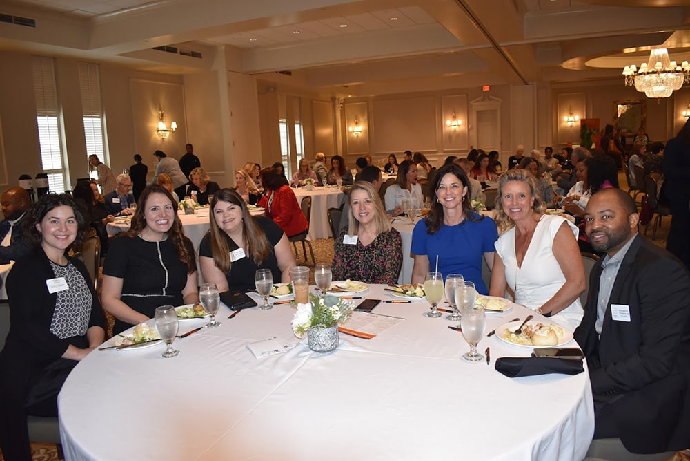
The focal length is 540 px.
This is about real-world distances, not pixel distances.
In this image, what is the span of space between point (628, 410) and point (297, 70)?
1514 cm

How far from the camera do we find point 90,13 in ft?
28.5

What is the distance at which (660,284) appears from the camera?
5.97ft

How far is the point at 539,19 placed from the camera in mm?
9625

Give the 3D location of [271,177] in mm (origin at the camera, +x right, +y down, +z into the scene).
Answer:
(-854, -609, 6309)

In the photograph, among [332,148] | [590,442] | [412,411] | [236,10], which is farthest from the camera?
[332,148]

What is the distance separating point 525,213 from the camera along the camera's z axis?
108 inches

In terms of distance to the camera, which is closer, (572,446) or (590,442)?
(572,446)

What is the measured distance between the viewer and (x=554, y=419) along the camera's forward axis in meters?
1.36

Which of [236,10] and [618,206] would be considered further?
[236,10]

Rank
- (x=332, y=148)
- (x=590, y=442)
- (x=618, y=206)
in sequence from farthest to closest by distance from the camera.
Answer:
1. (x=332, y=148)
2. (x=618, y=206)
3. (x=590, y=442)

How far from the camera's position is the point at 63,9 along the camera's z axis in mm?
8375

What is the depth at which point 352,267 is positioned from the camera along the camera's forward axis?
328 centimetres

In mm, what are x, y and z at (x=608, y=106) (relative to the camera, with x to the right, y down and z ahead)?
(9807, -4601, 20234)

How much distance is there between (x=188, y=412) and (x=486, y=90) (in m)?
18.2

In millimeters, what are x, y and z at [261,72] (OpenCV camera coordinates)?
(-2004, -3761, 12984)

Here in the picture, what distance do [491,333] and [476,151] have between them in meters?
9.29

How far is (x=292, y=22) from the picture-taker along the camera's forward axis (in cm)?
778

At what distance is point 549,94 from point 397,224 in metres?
14.7

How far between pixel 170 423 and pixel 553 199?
240 inches

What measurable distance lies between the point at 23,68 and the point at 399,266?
894cm

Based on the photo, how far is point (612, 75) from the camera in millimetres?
18156

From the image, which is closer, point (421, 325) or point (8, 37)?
point (421, 325)
